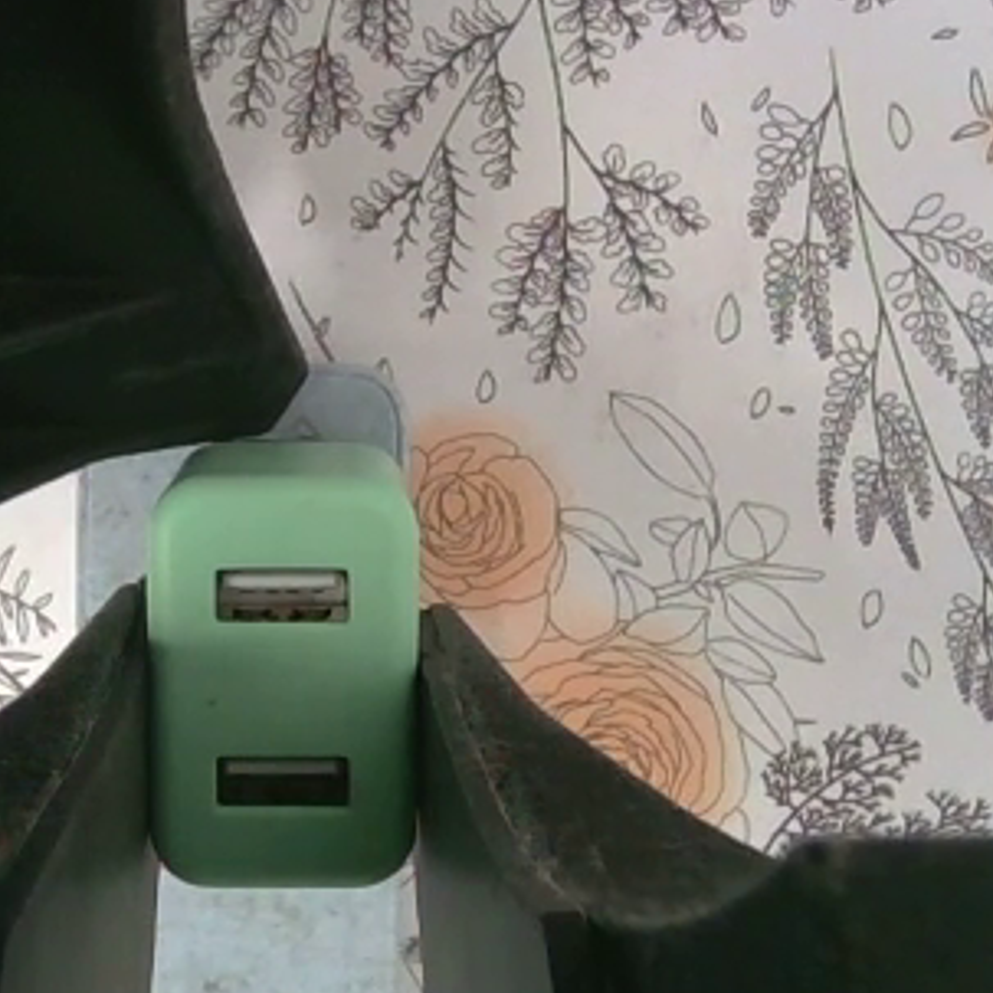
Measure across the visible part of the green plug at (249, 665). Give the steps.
Actual size ≈ 2.6 cm
Edge pixels: (152, 665), (414, 665)
Size in the image = 414 − 152 = 262 px
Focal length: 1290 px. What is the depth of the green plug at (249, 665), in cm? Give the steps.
Depth = focal length × actual size ÷ size in the image = 1290 × 2.6 ÷ 262 = 12.8 cm
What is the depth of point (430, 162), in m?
0.193
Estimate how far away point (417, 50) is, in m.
0.192
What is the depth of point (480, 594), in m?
0.196
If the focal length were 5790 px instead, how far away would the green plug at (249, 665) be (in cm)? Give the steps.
Depth = focal length × actual size ÷ size in the image = 5790 × 2.6 ÷ 262 = 57.5 cm
